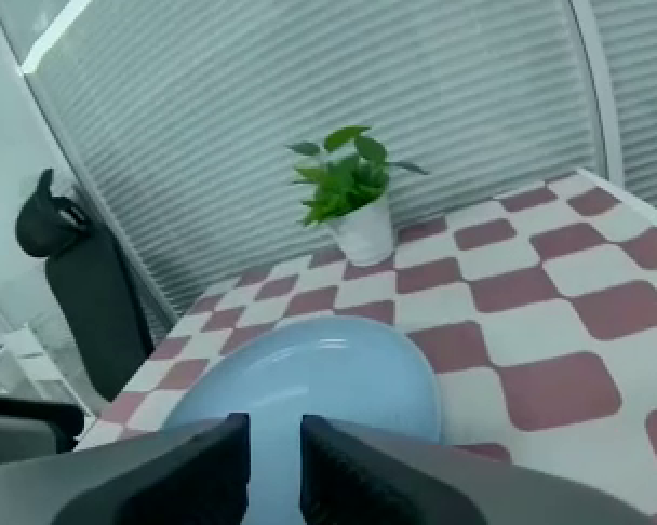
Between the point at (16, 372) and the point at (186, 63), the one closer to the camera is the point at (186, 63).
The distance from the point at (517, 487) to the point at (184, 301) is 90.6 centimeters.
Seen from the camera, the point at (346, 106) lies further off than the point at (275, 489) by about 32.5 centimeters.
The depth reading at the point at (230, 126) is 59.4 centimeters.
